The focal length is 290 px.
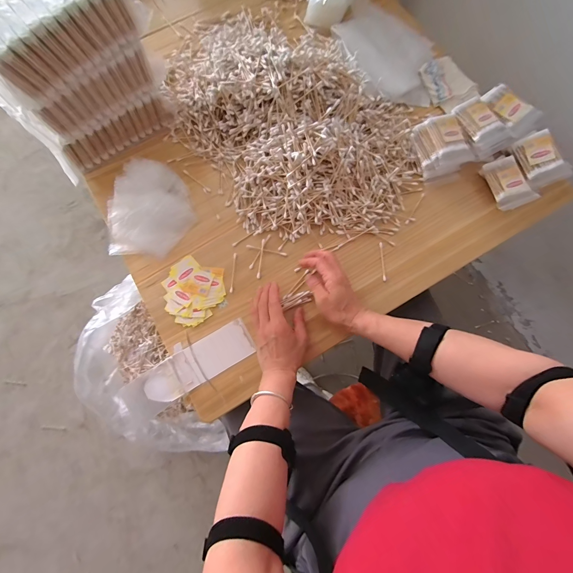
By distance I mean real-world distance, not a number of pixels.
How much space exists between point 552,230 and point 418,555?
26.31 inches

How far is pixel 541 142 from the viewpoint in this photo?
453 mm

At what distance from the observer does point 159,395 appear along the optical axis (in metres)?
0.455

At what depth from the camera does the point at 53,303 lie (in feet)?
3.392

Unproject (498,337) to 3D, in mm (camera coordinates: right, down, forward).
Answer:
(640, 155, 875)

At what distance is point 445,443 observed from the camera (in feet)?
1.176

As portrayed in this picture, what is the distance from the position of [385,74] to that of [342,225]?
0.974 feet

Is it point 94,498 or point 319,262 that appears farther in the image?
point 94,498

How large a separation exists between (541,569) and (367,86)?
63.9cm

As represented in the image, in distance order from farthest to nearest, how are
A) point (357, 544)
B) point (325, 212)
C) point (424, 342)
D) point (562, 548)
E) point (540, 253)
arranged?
point (540, 253), point (325, 212), point (424, 342), point (357, 544), point (562, 548)

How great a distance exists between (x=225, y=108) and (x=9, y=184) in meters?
1.133

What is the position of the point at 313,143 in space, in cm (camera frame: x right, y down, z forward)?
(4.5, -23.3, 47.2)

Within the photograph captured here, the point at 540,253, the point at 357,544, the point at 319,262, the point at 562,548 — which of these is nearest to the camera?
the point at 562,548

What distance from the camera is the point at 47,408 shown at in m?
0.982

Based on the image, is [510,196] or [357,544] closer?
[357,544]

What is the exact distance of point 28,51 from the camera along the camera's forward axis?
36.0 cm

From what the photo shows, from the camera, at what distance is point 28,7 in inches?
13.84

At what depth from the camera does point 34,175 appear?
1.152 m

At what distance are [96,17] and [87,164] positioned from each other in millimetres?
233

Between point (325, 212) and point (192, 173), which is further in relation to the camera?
point (192, 173)

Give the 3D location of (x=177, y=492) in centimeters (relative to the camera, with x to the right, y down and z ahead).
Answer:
(-33.6, 63.6, 90.0)

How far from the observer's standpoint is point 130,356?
839mm

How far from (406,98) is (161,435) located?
0.967m
